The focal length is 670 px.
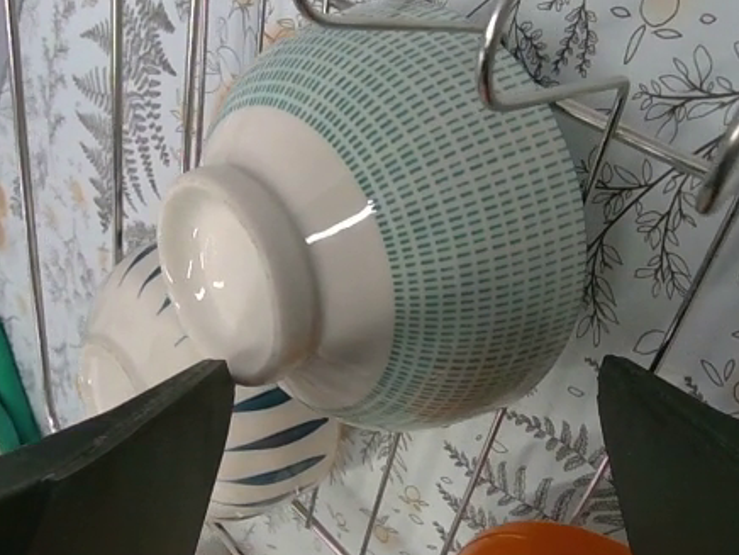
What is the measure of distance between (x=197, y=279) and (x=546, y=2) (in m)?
0.11

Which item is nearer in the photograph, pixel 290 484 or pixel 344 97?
pixel 344 97

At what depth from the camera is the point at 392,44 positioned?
0.14 metres

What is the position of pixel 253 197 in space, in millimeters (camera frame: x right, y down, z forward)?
(-22, -15, 129)

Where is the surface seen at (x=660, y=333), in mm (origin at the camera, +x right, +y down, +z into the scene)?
(75, 14, 165)

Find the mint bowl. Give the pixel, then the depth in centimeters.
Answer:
(402, 267), 12.6 centimeters

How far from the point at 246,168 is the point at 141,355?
101mm

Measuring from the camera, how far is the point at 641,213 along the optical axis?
0.16m

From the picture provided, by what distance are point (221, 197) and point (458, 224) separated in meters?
0.05

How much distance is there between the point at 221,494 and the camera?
0.680 feet

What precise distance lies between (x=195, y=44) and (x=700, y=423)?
0.25 m

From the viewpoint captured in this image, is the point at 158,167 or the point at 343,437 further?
the point at 158,167

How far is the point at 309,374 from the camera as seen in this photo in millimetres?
145

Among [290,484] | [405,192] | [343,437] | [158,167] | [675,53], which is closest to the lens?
[405,192]

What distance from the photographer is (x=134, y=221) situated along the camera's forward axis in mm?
373

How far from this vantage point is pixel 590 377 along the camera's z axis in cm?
18.4

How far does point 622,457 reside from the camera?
0.419ft

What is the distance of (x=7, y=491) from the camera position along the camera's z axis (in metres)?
0.08
